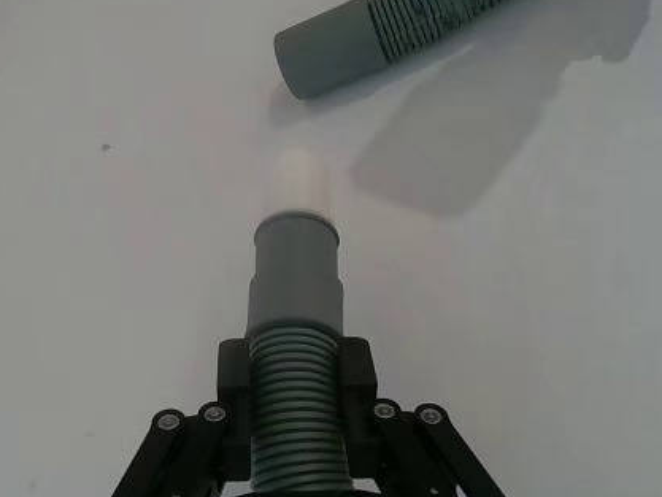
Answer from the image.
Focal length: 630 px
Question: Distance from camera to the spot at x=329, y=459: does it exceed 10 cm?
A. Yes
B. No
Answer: A.

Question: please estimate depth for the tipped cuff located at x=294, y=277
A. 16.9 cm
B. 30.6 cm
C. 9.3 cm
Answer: A.

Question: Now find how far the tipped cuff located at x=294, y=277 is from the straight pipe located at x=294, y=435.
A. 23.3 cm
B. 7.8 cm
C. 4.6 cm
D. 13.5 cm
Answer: C.

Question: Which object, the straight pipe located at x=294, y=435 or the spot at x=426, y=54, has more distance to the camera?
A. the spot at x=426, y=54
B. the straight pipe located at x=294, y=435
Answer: A.

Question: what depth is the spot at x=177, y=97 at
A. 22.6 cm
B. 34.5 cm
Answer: B.

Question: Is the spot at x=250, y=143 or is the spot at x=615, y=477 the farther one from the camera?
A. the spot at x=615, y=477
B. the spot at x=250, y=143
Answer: B.

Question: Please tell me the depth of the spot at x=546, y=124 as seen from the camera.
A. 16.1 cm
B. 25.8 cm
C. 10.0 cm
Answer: B.

